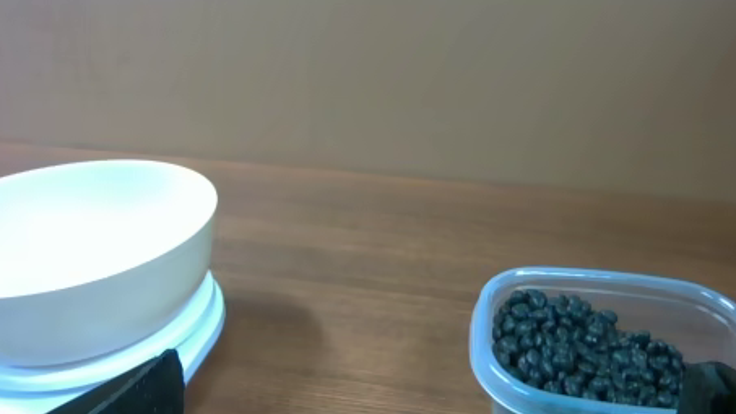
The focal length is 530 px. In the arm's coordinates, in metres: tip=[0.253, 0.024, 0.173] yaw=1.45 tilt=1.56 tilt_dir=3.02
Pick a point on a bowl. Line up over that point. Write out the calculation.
Bowl: at (67, 244)
Going straight down, the gripper lands: below the picture
Gap right in the picture ≈ -0.257 m
Gap up in the picture ≈ 0.244 m
Picture right, in the arm's axes = (cos(yaw), sin(yaw)) = (cos(1.45), sin(1.45)) = (0.121, 0.993)
Picture up, in the arm's axes = (-sin(yaw), cos(yaw)) = (-0.993, 0.121)
Move = gap right * picture right + gap up * picture up = -0.257 * (0.121, 0.993) + 0.244 * (-0.993, 0.121) = (-0.273, -0.226) m
Target = tip + move = (0.253, 0.024) + (-0.273, -0.226) = (-0.020, -0.202) m
Length of the move = sqrt((-0.273)^2 + (-0.226)^2) = 0.354 m
Lined up before the move (within 0.02 m)? 0.354 >= 0.02, so no
